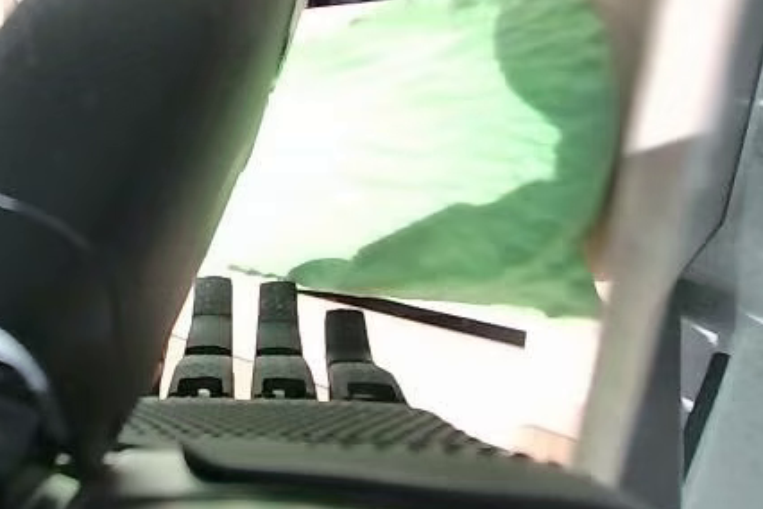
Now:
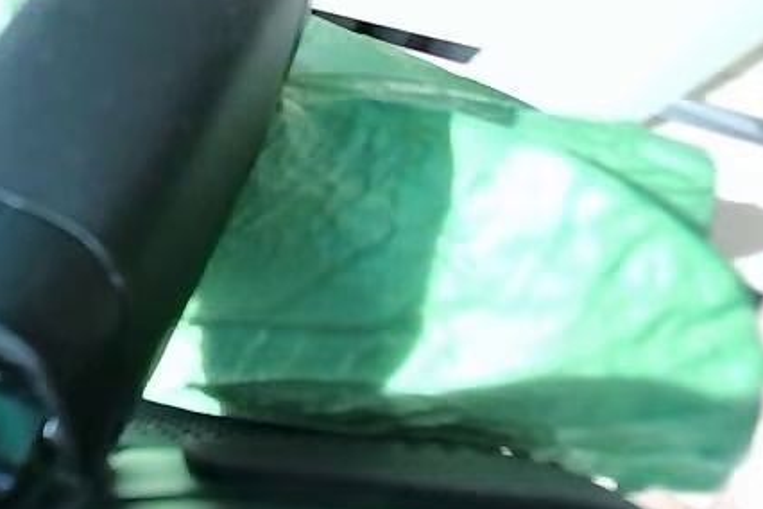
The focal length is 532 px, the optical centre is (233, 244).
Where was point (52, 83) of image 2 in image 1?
moved
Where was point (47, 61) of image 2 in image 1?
moved
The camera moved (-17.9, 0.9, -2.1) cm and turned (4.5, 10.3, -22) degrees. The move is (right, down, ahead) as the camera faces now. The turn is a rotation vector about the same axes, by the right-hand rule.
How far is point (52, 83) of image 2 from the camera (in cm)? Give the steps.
Same point in image 1: it moved, so can't triangulate
Depth ~ 5.7 cm
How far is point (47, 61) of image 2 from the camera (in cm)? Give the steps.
Same point in image 1: it moved, so can't triangulate
Depth ~ 5.8 cm
